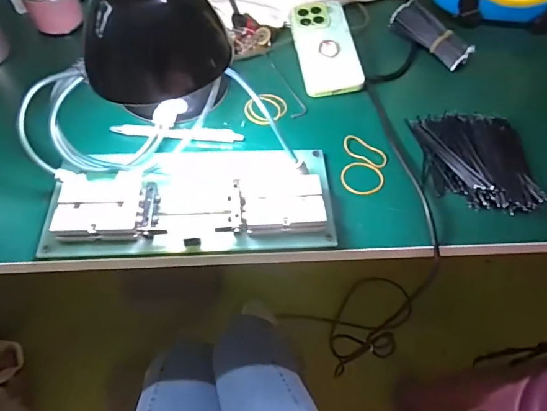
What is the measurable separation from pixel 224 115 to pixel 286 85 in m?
0.096

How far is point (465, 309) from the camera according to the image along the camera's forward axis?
1.245 m

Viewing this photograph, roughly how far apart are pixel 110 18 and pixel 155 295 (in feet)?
2.918

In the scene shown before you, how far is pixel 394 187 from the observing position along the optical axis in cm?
44.8

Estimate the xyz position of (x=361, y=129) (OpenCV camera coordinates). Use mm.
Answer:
(107, -92, 497)

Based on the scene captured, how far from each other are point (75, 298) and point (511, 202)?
3.141 feet

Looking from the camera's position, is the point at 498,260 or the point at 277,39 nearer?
the point at 277,39

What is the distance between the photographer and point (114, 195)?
0.396m

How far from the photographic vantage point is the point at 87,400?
1004mm

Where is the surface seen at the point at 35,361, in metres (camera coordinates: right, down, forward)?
(-0.561, 0.366, 0.968)

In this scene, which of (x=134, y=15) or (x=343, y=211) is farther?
(x=343, y=211)

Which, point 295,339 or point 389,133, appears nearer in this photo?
point 389,133

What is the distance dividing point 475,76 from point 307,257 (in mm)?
529

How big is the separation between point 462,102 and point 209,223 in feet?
1.881

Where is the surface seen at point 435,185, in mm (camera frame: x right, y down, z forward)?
(177, -21, 449)

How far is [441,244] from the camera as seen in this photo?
41.3 centimetres

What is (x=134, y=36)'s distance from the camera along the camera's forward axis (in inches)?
10.94

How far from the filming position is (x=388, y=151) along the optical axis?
474 mm

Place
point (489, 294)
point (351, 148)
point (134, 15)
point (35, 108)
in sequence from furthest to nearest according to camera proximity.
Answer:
point (489, 294)
point (351, 148)
point (35, 108)
point (134, 15)

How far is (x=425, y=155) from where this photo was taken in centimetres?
47.1

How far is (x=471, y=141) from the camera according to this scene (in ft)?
1.533

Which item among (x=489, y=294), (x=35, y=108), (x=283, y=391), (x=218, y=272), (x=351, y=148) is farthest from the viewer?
(x=489, y=294)

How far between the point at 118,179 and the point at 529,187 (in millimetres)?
430
